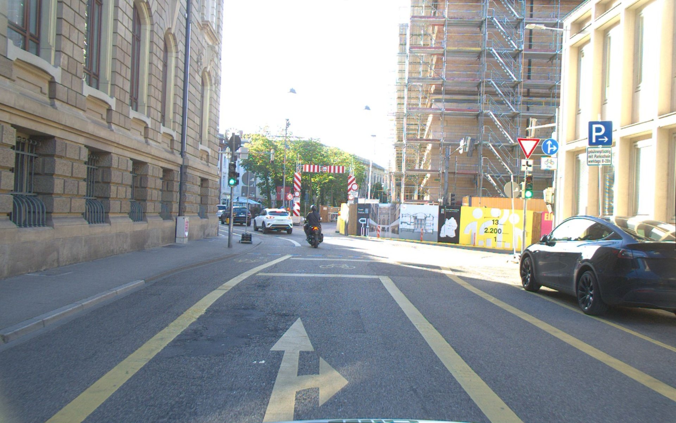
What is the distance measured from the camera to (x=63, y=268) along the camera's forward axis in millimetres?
12418

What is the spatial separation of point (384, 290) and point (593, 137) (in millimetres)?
6976

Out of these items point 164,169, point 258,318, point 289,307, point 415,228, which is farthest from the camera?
point 415,228

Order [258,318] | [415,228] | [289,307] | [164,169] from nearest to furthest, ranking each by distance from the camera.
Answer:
1. [258,318]
2. [289,307]
3. [164,169]
4. [415,228]

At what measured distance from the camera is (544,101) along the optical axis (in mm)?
40168

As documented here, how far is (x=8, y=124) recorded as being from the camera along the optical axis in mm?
10235

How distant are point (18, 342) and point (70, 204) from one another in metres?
6.85

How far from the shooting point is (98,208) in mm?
15160

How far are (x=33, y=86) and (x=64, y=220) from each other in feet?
9.42

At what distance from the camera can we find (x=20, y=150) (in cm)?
1187

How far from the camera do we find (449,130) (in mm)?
40752

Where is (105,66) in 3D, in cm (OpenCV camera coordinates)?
(-646, -367, 1546)

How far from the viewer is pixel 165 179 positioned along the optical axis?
21803 millimetres

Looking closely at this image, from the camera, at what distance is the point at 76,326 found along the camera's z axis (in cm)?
752

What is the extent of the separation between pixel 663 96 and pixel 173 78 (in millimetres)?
16711

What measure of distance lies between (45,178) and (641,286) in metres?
11.5

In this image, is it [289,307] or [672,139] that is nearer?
[289,307]

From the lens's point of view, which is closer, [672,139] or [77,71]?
[77,71]

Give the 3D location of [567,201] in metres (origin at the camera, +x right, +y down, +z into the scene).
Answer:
(8.29, -0.22, 21.08)

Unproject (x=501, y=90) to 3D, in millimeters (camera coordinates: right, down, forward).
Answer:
(11339, -8043, 40705)

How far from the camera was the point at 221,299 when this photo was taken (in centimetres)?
981

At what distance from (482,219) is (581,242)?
2070cm

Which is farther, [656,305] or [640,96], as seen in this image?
[640,96]
